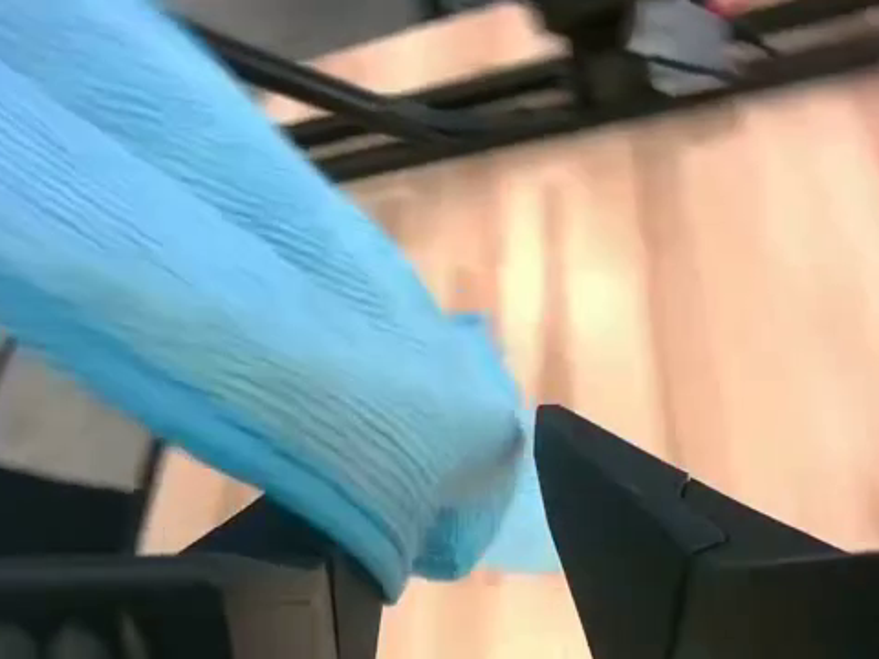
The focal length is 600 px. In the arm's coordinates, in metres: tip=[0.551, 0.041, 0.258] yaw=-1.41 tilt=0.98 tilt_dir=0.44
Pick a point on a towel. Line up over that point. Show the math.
Towel: pixel (79, 185)
Going straight down, the gripper lands at: (483, 428)
Error right in the image ≈ -0.020 m
Error up in the image ≈ 0.001 m
Image right, in the arm's axes = (cos(yaw), sin(yaw)) = (cos(-1.41), sin(-1.41)) = (0.160, -0.987)
Image up, in the arm's axes = (-sin(yaw), cos(yaw)) = (0.987, 0.160)
Move = error right * image right + error up * image up = -0.020 * (0.160, -0.987) + 0.001 * (0.987, 0.160) = (-0.002, 0.020) m
Goal = tip + move = (0.551, 0.041) + (-0.002, 0.020) = (0.549, 0.061) m
Length of the move = sqrt((-0.002)^2 + 0.020^2) = 0.02010 m
Already lined up (within 0.02 m)? 0.02010 >= 0.02, so no
